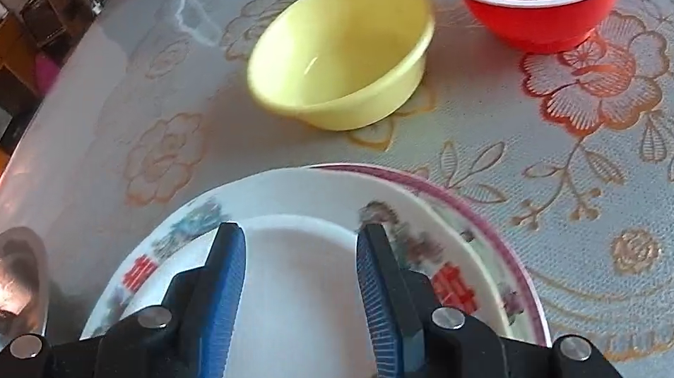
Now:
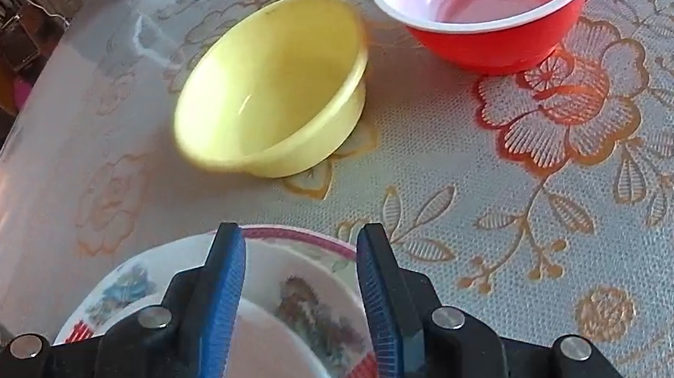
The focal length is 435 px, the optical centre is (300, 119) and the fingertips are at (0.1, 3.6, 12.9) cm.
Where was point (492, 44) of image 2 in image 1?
[539, 21]
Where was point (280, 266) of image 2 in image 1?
[360, 194]
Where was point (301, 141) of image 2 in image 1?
[371, 94]
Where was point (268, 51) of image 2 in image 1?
[335, 20]
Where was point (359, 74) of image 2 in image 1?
[427, 40]
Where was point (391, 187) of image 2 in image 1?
[449, 141]
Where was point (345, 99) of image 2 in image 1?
[412, 62]
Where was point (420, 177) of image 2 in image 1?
[474, 134]
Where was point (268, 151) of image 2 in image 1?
[339, 100]
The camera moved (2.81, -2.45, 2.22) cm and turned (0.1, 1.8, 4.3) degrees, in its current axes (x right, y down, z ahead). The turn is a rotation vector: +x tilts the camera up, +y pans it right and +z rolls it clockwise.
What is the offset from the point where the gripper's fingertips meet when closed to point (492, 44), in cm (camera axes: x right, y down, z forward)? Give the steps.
Same point in image 1: (539, 21)
Lens distortion: too large to triangulate
Depth by eye ≈ 15.7 cm
Right of the camera ≈ 7.5 cm
Down from the camera ≈ -3.0 cm
Offset = (right, down, depth) - fingertips = (7.5, -3.0, 15.7) - (0.1, 3.6, 12.9) = (7.4, -6.6, 2.8) cm
Is that point where the fingertips would close? no
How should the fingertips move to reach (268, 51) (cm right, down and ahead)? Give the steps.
Same point in image 1: (335, 20)
Lens distortion: small
Corrected for the turn = (335, 20) rotated by (-0.1, -1.8, -4.3) degrees = (314, 19)
Disparity in x = 314 - 268 = 46 px
Pixels from centre = 314 - 300 = 14 px
Depth = (focal length · move right - pixels from centre · move ahead) / disparity = (435 · 2.81 - 14 · 2.22) / 46 = (1222.35 - 31.08) / 46 = 1191.27 / 46 = 25.9 cm
Right of the camera = (x - centre x) · depth / focal length = (268 - 300) · 25.9 / 435 = -1.9 cm
Down from the camera = (y - centre y) · depth / focal length = (51 - 119) · 25.9 / 435 = -4.0 cm
Offset = (right, down, depth) - fingertips = (-1.9, -4.0, 25.9) - (0.1, 3.6, 12.9) = (-2.0, -7.6, 13.0) cm
Is that point where the fingertips would close? no
